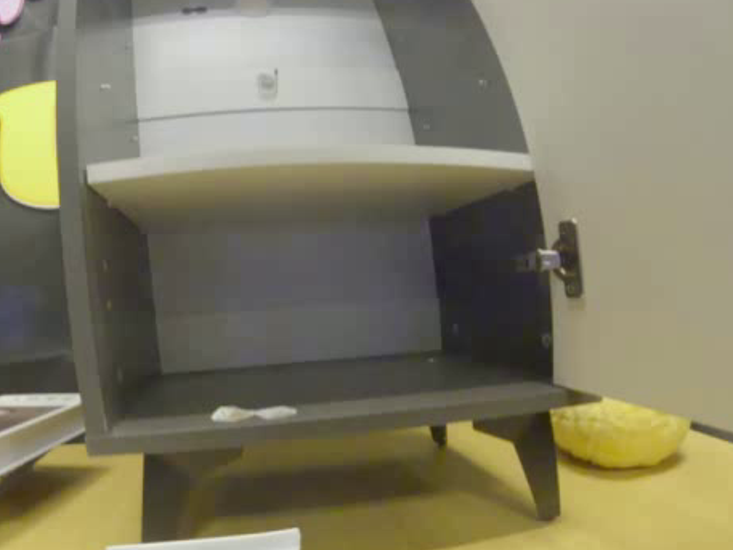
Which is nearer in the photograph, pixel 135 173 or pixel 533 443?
pixel 135 173

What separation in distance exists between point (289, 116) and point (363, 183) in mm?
304

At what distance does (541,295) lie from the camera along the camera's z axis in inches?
16.15

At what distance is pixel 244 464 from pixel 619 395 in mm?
436

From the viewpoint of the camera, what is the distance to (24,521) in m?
0.372

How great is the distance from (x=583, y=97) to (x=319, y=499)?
460 millimetres

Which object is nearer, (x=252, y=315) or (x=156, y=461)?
(x=156, y=461)

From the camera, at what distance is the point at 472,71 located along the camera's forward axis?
49.4 centimetres

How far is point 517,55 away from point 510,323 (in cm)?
26.9

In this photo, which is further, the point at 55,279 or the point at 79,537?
the point at 55,279

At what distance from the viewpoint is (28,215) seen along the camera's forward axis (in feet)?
2.408

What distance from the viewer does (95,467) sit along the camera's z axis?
0.568m

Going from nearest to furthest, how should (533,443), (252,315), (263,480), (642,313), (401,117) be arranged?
(642,313) < (533,443) < (263,480) < (252,315) < (401,117)

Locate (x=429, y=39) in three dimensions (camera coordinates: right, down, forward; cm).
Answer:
(9.9, -33.1, 57.3)

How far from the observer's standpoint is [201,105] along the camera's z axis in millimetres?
628

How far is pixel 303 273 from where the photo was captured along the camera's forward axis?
607 millimetres

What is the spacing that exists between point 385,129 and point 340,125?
62mm

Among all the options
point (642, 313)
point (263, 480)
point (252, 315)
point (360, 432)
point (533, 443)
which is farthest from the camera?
point (252, 315)

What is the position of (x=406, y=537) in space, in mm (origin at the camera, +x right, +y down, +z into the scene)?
(46, 238, 371)

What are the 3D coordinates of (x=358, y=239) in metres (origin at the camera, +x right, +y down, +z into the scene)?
(-0.008, -0.049, 0.630)

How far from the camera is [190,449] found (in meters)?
0.303

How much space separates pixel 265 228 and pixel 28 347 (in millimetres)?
494

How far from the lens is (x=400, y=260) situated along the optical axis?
64.2cm
